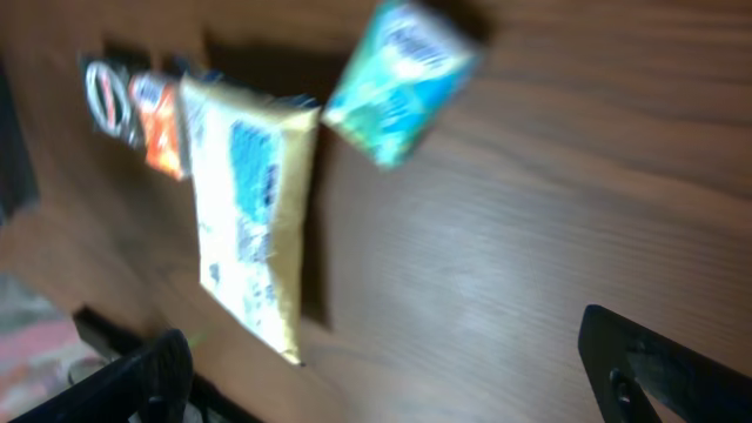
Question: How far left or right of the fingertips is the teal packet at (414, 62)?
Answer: 0.7 in right.

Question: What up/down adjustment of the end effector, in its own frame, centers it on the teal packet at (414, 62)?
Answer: 2.4 in up.

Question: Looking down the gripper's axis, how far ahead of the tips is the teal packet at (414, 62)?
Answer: 4.6 in.

